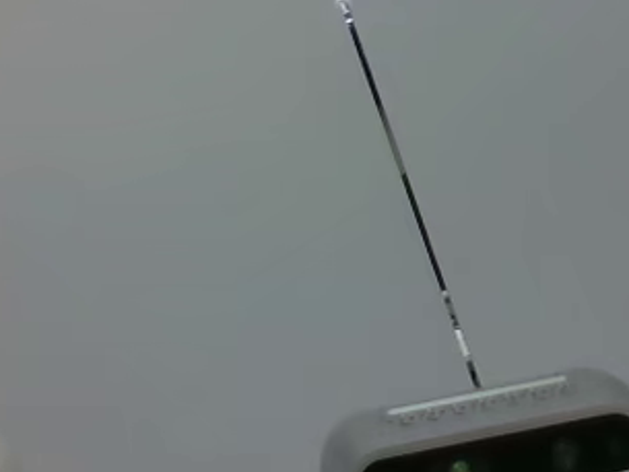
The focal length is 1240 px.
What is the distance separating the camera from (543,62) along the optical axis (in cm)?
80.0

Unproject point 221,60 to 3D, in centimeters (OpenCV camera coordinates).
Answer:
(-5.9, -11.2, 79.3)

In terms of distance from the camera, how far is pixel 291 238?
31.50 inches

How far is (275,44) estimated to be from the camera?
794 millimetres

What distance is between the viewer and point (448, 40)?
0.80 metres

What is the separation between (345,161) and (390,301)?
9.5 cm

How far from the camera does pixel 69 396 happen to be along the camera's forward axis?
801mm

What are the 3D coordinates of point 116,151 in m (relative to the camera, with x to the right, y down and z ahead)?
(-0.125, -0.054, 0.795)

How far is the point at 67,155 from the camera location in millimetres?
794

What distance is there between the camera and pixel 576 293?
809 millimetres

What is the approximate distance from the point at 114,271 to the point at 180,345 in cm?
6.3

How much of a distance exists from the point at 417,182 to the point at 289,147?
0.280 feet

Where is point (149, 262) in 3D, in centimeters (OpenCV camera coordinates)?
(-10.4, 1.7, 79.8)

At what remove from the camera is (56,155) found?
0.79m

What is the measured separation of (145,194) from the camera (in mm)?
796

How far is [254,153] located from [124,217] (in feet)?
0.30

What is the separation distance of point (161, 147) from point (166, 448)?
0.19 m

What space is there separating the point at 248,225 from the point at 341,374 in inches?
4.42
